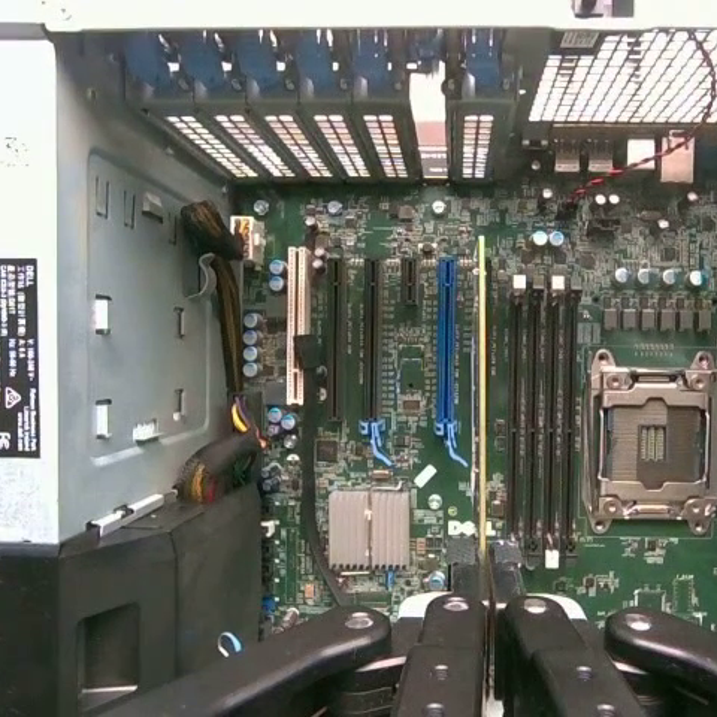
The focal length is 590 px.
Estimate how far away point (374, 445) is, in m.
0.316
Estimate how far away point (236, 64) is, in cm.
21.5
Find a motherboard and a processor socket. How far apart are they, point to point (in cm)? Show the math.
Motherboard: pixel (646, 463), depth ≈ 32.6 cm
Processor socket: pixel (652, 421), depth ≈ 32.6 cm
Offset across the image ≈ 2.4 cm
Depth offset = 32.6 - 32.6 = 0.0 cm
Distance = √(offset across the image² + depth offset²) = √(2.4² + 0.0²) = 2.4 cm
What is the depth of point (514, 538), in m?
0.326
